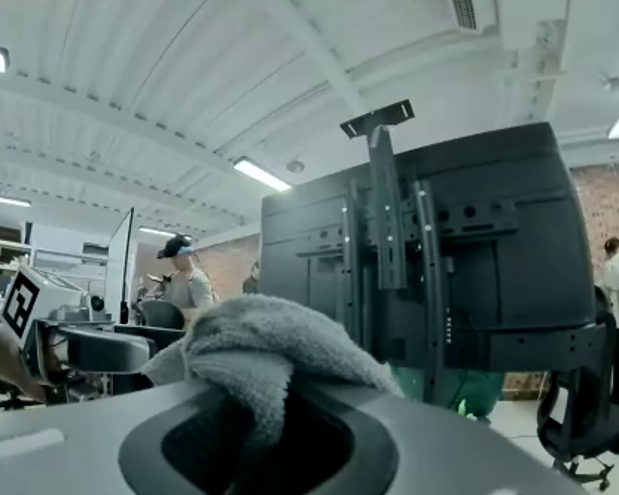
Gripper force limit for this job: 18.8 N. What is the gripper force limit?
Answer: The gripper force limit is 18.8 N.
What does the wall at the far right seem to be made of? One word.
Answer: Brick
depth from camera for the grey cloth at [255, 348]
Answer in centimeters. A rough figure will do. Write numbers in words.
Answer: Nine centimetres
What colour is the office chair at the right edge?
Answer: Black
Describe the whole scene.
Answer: A fuzzy cloth is draped in the foreground, held at a dark opening in a pale surface. Behind it stands the back of a large screen on a mount, in a room with a ribbed ceiling and strip lights. A person in a cap is visible on the left, and there is an office chair on the right.
